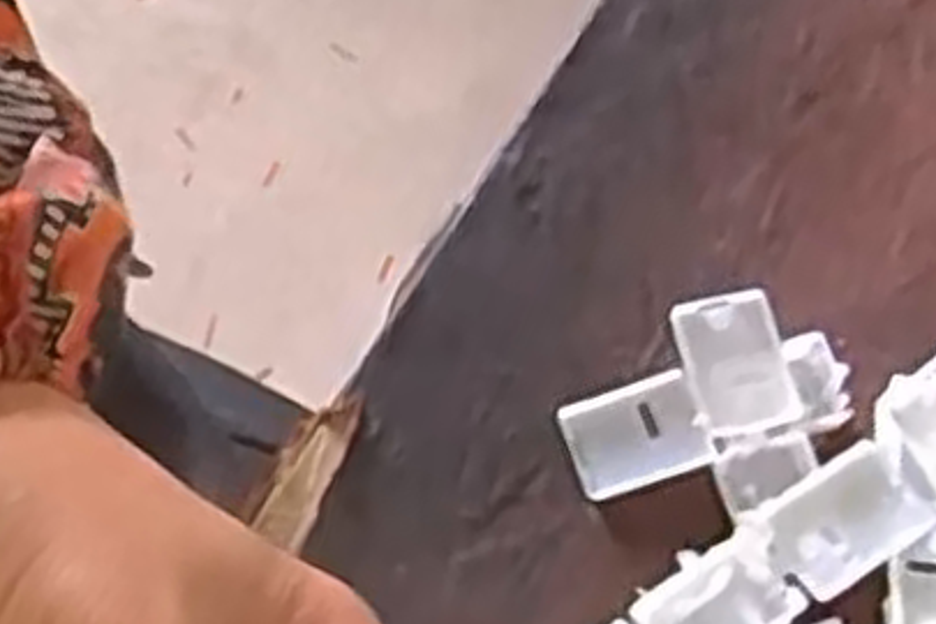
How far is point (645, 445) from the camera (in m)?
0.320
